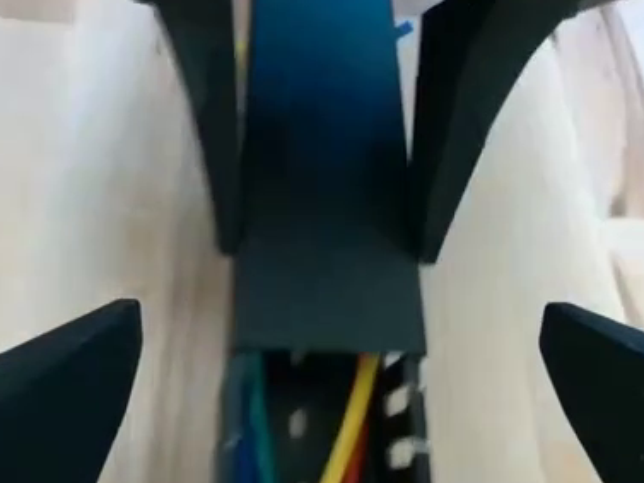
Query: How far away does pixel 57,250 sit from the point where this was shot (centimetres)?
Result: Its depth is about 18.8 cm.
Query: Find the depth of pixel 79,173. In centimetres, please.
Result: I'd estimate 20.1 cm.
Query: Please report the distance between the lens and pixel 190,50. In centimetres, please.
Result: The camera is 12.6 cm from pixel 190,50.
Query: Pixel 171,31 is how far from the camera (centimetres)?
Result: About 12.4 cm from the camera.
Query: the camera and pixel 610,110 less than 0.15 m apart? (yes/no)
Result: No
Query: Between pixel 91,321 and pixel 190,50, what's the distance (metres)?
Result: Best guess: 0.068 m.
